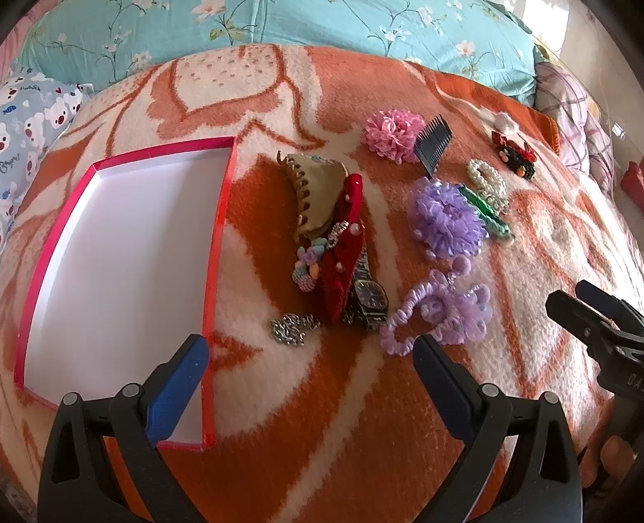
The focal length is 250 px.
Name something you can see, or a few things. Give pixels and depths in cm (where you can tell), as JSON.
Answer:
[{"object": "red hair clip", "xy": [347, 251], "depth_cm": 17.4}, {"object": "empty red box", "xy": [217, 226], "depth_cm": 18.3}, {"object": "purple coil hair tie", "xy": [437, 312]}, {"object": "wristwatch", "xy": [369, 298], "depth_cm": 18.5}, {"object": "silver chain", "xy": [292, 328]}, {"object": "purple scrunchie", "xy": [445, 220], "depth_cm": 19.2}]

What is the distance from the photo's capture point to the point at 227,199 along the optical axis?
0.226 m

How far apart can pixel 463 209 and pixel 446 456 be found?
20.2 centimetres

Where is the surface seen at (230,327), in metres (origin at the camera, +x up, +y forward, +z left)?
(-0.048, 0.171, 0.066)

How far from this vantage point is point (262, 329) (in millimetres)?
176

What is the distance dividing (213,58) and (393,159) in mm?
373

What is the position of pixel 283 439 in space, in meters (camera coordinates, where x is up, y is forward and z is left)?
(-0.116, 0.134, 0.023)

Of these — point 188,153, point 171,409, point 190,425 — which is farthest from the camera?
point 188,153

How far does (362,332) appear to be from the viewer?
7.22 inches

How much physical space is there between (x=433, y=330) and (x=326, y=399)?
85mm

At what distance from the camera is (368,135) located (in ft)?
0.906

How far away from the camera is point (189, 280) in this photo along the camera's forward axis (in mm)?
180

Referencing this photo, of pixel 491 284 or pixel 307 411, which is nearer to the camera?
pixel 307 411

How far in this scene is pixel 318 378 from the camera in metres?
0.162

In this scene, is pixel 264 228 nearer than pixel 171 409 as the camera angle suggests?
No

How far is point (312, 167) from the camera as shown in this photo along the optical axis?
0.246 metres

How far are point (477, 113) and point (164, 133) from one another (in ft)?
1.864

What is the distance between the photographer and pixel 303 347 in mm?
175
